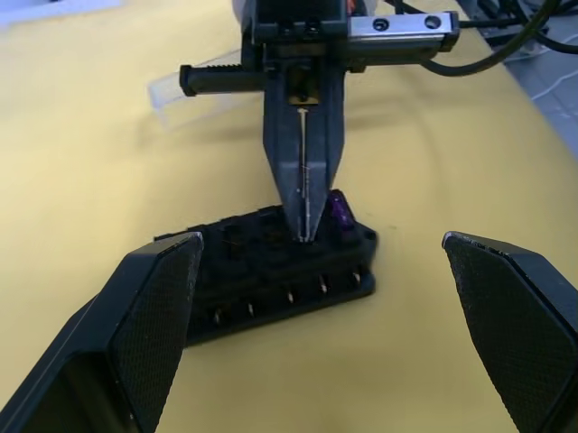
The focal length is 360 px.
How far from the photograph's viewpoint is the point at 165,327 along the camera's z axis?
0.247 ft

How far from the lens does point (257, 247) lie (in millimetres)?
142

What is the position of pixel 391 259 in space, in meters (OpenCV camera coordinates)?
(0.049, 0.021, 0.156)

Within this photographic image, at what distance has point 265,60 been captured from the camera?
14.8 centimetres

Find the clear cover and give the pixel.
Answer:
(172, 88)

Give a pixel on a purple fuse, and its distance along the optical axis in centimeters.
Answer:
[339, 210], 14.1 centimeters

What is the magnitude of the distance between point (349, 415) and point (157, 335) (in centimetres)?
8.3

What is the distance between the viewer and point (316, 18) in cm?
13.3

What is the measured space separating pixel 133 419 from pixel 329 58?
0.139m

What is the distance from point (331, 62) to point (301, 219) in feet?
0.221

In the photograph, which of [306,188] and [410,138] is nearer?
[306,188]

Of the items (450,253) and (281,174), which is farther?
(281,174)

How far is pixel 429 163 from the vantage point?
18.6 centimetres

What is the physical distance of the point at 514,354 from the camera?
0.232ft

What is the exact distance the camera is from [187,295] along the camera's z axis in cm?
9.1

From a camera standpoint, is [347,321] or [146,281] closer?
[146,281]

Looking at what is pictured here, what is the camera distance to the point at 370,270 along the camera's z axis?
14.2 cm

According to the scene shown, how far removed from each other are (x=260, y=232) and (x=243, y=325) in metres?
0.038

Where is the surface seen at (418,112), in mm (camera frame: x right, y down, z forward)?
(82, -60, 211)
